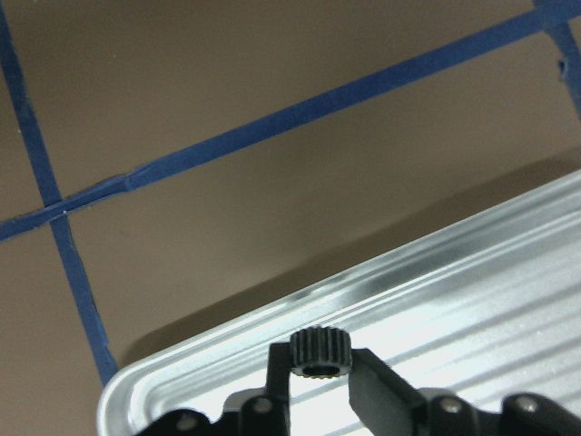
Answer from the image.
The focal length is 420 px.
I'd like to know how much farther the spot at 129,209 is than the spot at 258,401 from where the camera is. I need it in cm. 9.4 cm.
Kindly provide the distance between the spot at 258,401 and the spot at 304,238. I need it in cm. 9.1 cm.
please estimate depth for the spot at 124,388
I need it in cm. 19.3 cm.
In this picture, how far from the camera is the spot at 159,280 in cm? 19.9 cm.
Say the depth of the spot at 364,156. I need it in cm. 18.7 cm.
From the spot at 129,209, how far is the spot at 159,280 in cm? 3.7 cm.
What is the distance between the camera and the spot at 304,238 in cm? 19.0 cm.
